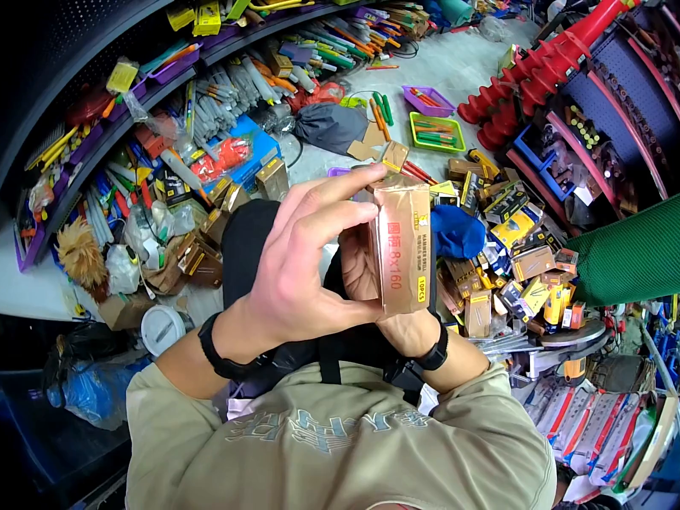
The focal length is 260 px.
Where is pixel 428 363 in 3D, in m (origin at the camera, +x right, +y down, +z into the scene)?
(0.117, 0.147, 0.316)

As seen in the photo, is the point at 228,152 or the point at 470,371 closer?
the point at 470,371

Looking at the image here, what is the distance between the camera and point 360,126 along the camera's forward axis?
1.08 m

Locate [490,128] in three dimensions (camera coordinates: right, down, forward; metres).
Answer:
(0.781, -0.673, 1.096)

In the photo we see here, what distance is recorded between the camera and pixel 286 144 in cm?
106.9

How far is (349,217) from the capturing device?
14.1 cm

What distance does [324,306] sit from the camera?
0.18 m

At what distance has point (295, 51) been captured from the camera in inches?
33.28

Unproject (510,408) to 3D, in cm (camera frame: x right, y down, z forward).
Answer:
(22.2, 20.8, 25.1)

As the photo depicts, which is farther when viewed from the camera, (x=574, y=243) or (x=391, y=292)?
(x=574, y=243)

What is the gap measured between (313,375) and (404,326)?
20.7 cm

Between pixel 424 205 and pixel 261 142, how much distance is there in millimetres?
896

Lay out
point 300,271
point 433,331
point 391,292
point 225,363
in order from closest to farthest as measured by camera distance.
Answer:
point 300,271
point 391,292
point 225,363
point 433,331

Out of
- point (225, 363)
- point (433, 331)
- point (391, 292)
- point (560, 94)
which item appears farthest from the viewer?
point (560, 94)

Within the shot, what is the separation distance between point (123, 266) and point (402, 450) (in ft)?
2.87

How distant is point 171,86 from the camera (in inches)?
22.13

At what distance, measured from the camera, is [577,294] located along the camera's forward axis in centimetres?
82.1

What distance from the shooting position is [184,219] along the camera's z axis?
2.344 feet

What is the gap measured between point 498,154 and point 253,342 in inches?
57.09

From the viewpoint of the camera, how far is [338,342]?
45.9cm

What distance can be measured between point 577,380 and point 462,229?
95.1cm

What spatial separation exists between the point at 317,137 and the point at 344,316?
987 mm

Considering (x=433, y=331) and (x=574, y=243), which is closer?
(x=433, y=331)
